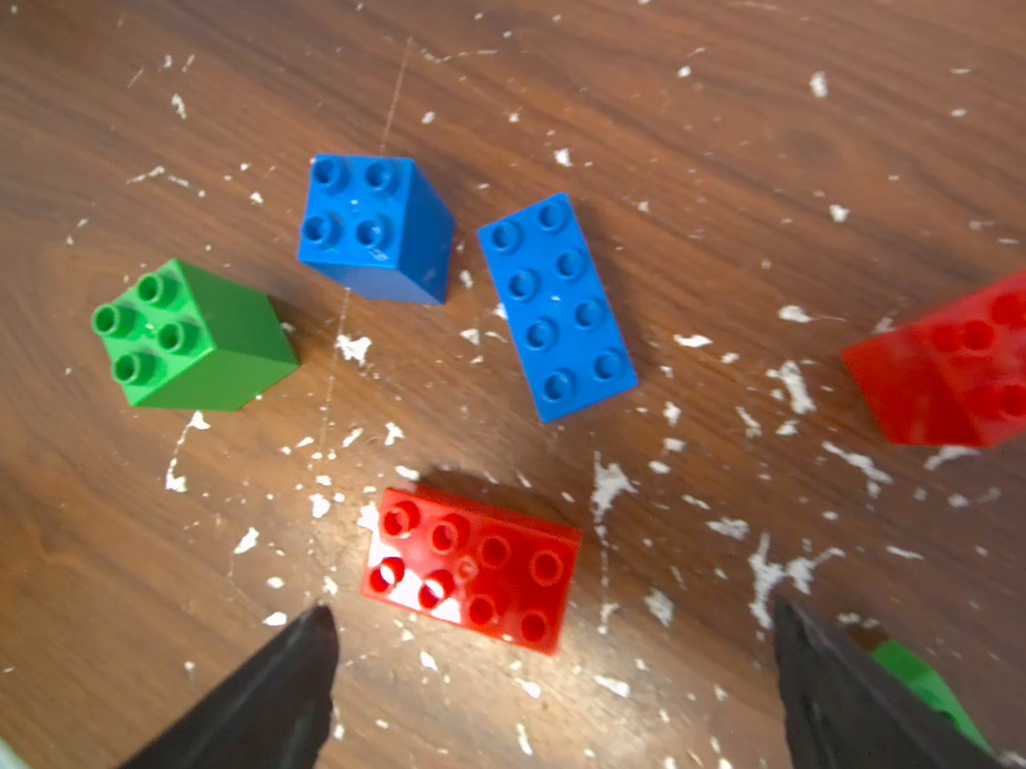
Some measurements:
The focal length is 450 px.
Could you work out the distance between the table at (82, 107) and the green square brick at (190, 336)?
a: 15.7 centimeters b: 24.5 centimeters c: 10.1 centimeters d: 38.2 centimeters
a: 15.7 centimeters
Can you tell me which is farther away, the table or the red oblong brick at (470, 569)?
a: the red oblong brick b: the table
b: the table
Give the true size of the red oblong brick at (470, 569) along its longest axis.
a: 6.5 centimeters b: 4.5 centimeters
a: 6.5 centimeters
the depth at the green square brick at (190, 336)?
a: 7.3 centimeters b: 13.6 centimeters
b: 13.6 centimeters
